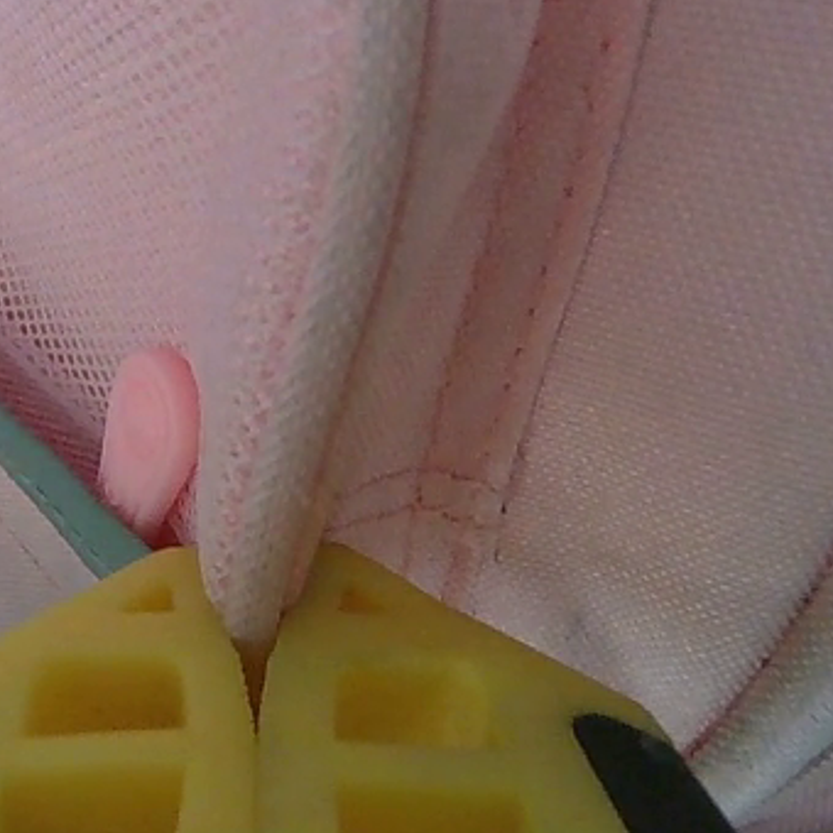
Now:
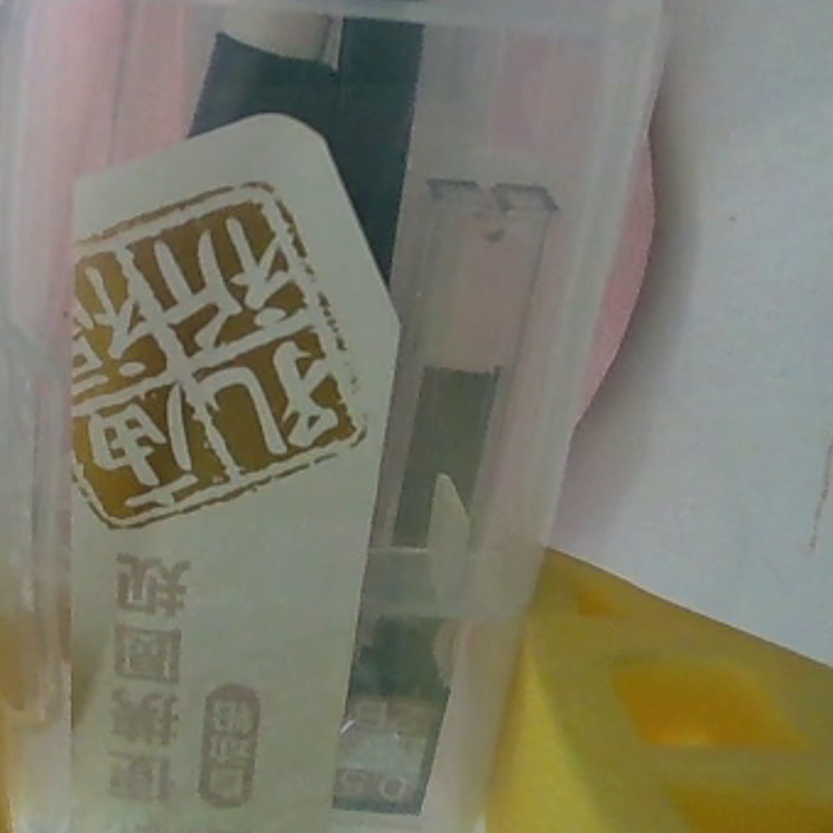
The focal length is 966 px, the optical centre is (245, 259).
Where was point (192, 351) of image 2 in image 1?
moved
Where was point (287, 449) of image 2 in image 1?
moved
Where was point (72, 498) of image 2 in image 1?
moved
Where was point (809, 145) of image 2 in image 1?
out of view
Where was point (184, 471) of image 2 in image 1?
moved
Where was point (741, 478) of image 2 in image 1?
out of view
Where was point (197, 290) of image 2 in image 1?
moved
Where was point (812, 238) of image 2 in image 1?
out of view
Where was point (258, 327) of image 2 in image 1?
moved
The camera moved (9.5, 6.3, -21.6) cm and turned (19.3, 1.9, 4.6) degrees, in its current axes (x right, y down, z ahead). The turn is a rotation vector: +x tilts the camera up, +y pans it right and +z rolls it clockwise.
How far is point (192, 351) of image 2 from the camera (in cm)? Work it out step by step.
In image 1: it moved, so can't triangulate
Estimated depth ≈ 7.1 cm
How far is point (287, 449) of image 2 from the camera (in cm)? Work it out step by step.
In image 1: it moved, so can't triangulate
Estimated depth ≈ 7.2 cm
